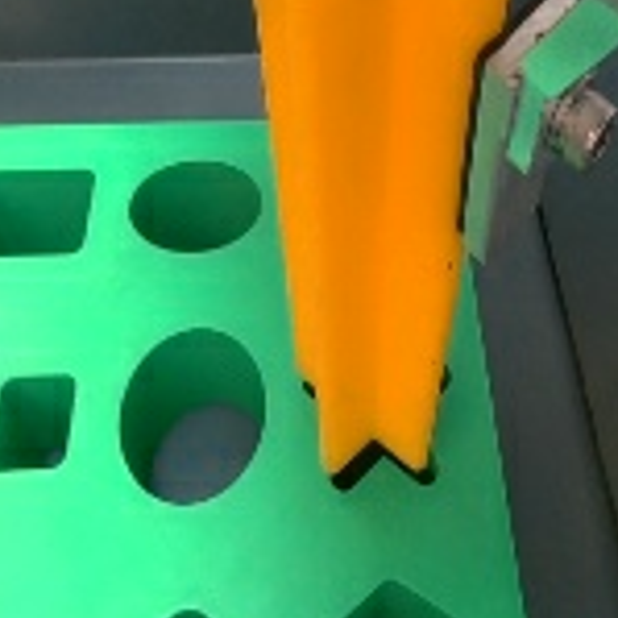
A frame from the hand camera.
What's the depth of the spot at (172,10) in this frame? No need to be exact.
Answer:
38 cm.
